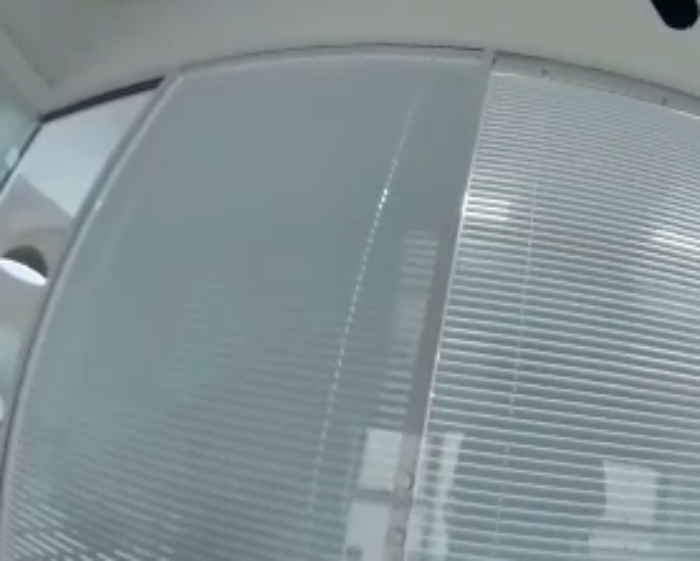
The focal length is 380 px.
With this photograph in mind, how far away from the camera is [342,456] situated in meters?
0.635

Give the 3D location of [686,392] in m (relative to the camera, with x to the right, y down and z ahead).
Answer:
(0.604, 0.173, 0.497)

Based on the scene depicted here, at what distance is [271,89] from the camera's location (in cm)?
120.7

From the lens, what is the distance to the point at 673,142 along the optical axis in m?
0.791

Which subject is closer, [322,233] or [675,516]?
[675,516]

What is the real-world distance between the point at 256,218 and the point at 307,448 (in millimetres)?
547

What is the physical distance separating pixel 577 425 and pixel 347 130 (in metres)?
0.895

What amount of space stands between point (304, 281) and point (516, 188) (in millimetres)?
503

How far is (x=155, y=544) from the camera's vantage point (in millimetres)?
643

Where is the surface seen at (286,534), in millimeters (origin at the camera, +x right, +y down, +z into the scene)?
(-137, 430, 592)

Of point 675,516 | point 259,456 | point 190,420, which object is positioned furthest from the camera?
point 190,420

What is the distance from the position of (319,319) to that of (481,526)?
1.627 feet

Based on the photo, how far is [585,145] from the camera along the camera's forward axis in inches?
33.14

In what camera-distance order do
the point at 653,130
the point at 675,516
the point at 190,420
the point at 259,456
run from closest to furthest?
the point at 675,516 < the point at 259,456 < the point at 190,420 < the point at 653,130

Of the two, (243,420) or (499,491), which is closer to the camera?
(499,491)

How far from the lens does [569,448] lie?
520 millimetres

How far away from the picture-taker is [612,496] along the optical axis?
45.4cm

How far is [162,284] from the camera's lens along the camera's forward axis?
932mm

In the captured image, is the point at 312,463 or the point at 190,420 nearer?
the point at 312,463

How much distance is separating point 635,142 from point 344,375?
90.7 cm

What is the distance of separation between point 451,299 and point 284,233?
1.341 feet

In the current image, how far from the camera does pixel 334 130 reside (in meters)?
1.047

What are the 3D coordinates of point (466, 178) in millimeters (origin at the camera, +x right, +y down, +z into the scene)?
(252, -243, 870)
